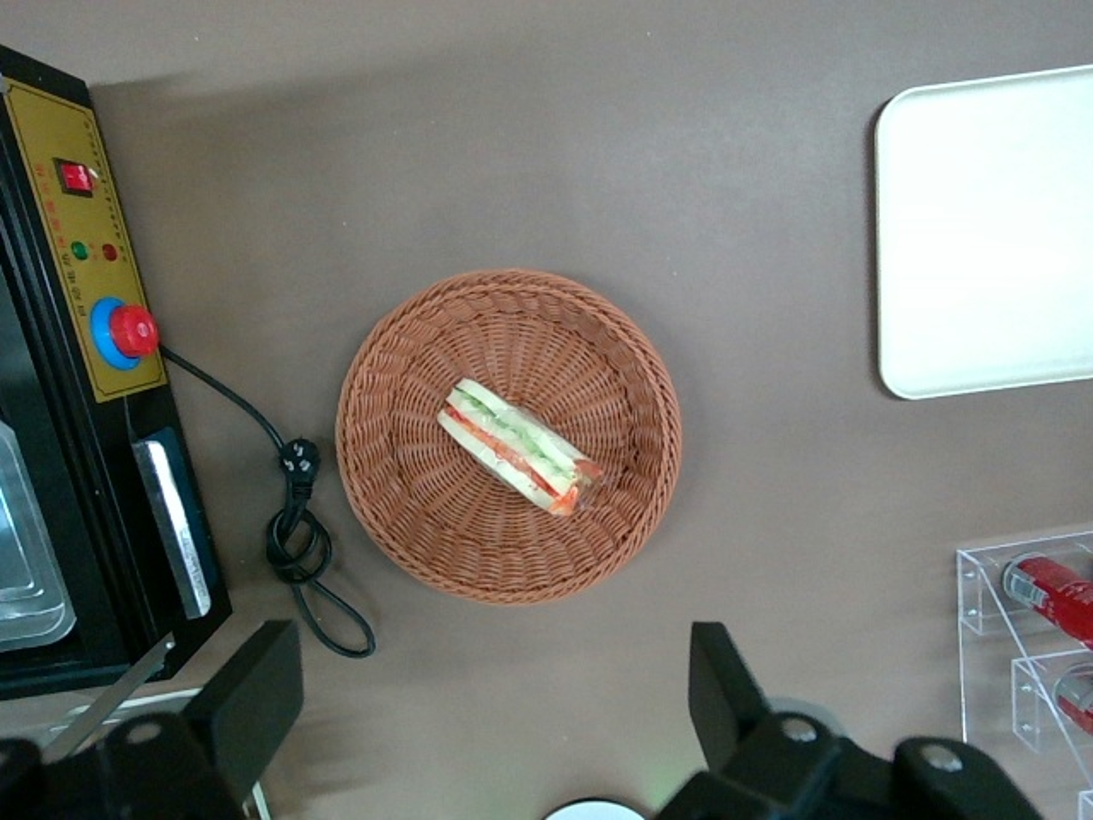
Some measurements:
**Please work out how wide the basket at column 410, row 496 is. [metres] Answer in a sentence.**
To fit around the basket at column 410, row 496, the fingers should spread 0.291 metres.

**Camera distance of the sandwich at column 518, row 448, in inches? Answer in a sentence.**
From the viewpoint of this photo, the sandwich at column 518, row 448 is 20.4 inches away.

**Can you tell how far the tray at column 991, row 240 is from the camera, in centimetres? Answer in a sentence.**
The distance between the lens and the tray at column 991, row 240 is 57.8 centimetres.

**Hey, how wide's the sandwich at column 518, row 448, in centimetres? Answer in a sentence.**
The sandwich at column 518, row 448 is approximately 5.3 centimetres in width.

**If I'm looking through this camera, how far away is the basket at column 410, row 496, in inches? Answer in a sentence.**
Along the camera's viewing axis, the basket at column 410, row 496 is 24.1 inches out.

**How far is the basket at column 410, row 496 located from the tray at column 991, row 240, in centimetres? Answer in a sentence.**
The distance of the basket at column 410, row 496 from the tray at column 991, row 240 is about 56.5 centimetres.

